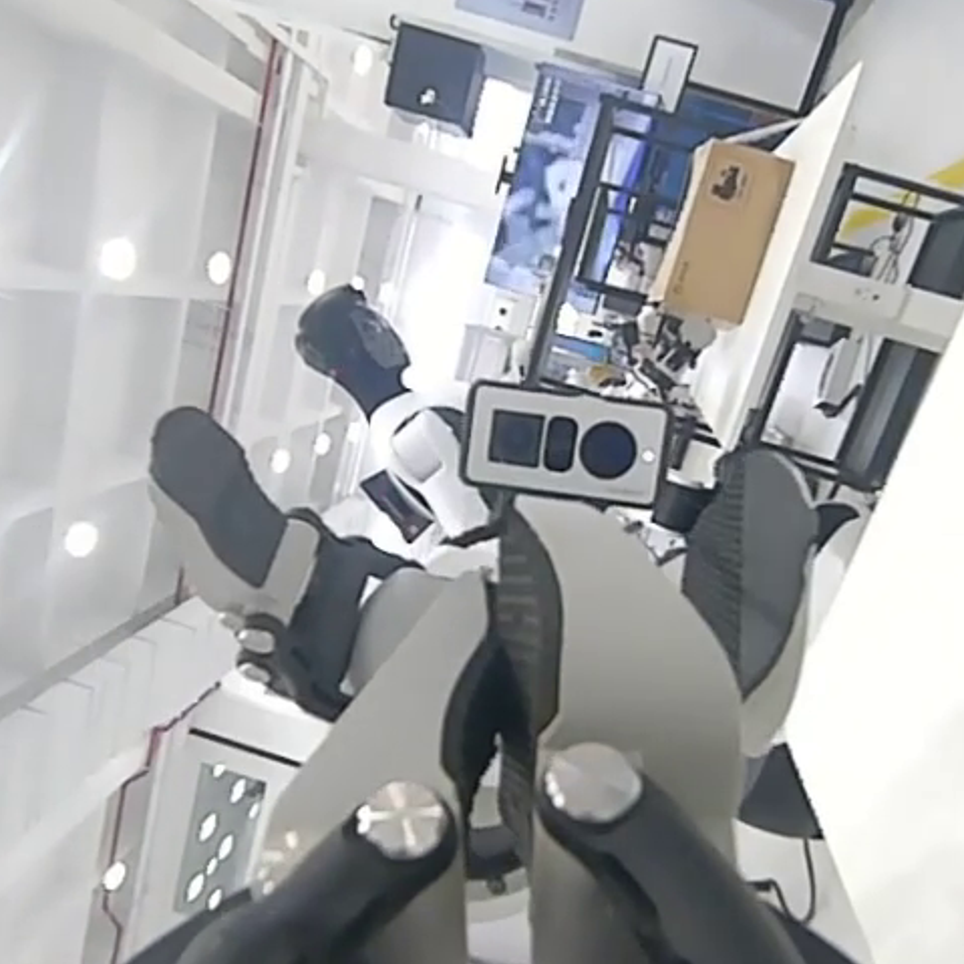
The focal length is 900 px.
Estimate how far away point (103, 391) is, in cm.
444.5
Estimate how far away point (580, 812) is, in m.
0.08
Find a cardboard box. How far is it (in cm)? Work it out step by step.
Location: (739, 190)
Opposite edges: (696, 316), (749, 145)
Size in pixels = √((749 − 696)² + (316 − 145)²) = 179 px
True size ≈ 33.0 cm
Depth = focal length × true size / size in pixels = 900 × 33.0 / 179 = 165.9 cm
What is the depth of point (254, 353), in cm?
514.7
